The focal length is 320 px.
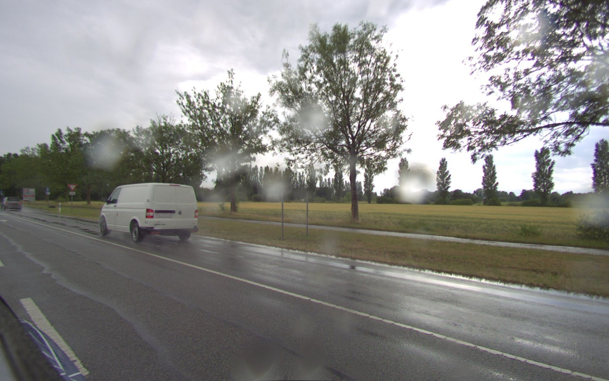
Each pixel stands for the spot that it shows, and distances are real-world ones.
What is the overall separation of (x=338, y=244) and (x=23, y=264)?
29.3ft

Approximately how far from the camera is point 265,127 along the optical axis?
29026 millimetres

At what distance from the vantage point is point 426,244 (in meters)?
11.3

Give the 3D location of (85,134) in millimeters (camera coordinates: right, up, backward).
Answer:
(-38375, 9568, -56749)

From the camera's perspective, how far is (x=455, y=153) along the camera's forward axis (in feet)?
45.8

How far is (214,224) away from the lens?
10.2 metres

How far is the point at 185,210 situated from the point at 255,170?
19344 millimetres

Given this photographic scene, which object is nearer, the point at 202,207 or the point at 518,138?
the point at 202,207

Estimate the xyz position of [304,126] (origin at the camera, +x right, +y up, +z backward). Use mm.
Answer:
(325, 3897, -20179)

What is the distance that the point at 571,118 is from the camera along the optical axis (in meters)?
12.4

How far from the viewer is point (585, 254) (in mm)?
9060

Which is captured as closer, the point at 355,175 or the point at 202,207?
the point at 202,207

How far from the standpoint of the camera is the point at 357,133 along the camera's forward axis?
1986cm

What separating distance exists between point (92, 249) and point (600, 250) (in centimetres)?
1613

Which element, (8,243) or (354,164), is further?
(354,164)

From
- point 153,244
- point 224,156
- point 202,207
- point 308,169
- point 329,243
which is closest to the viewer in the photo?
point 153,244

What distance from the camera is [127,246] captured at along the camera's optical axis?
377 inches

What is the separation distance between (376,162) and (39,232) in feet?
59.6

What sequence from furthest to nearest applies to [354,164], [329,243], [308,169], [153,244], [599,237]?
[308,169], [354,164], [599,237], [329,243], [153,244]

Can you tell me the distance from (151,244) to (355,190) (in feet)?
45.0

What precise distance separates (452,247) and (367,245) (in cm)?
277

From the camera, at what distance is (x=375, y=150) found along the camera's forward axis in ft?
67.8

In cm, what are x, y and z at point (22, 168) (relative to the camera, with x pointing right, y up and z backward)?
(-6098, 449, -6962)
